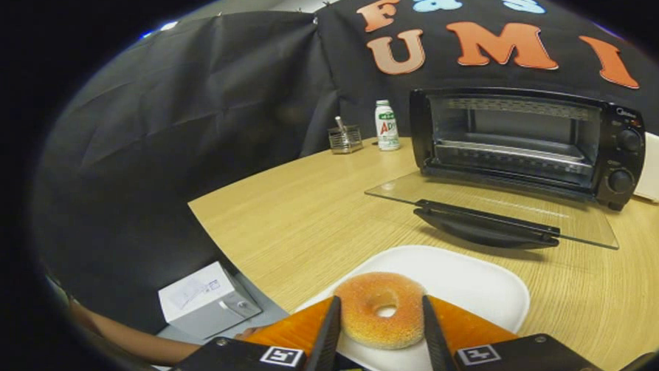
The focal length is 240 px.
Tell me how far into the scene the white plate near x=475, y=286 sits, measured from the camera. Roughly is fine.
=> 6 inches
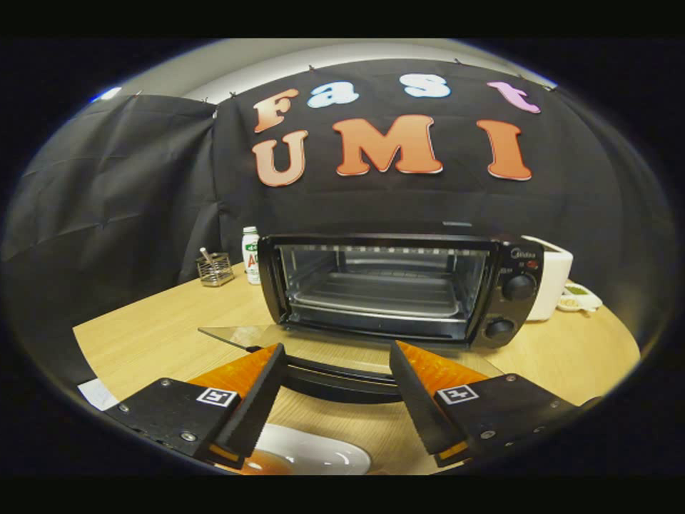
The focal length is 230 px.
Tell me how far into the scene pixel x=141, y=230 sits, measured from the camera. Roughly is fine.
=> 29 inches
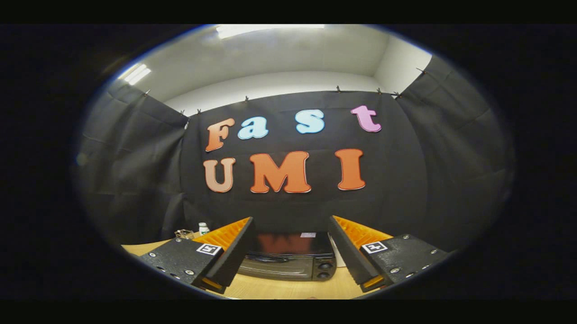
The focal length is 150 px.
Tell me how far into the scene pixel x=327, y=77 sits, measured from the camera. Roughly is fine.
=> 70 inches
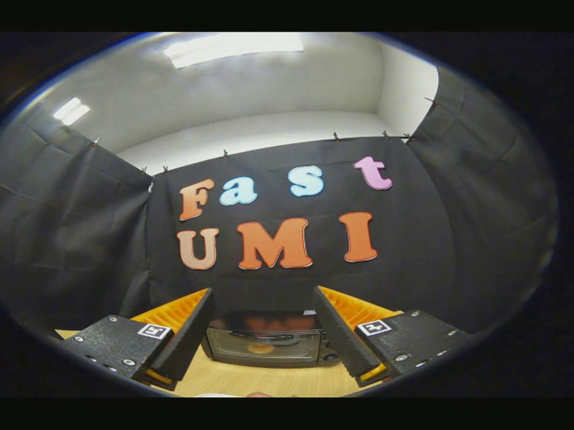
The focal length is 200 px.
Tell me how far into the scene pixel x=278, y=347 sits, measured from the camera. Roughly is fine.
=> 14 inches
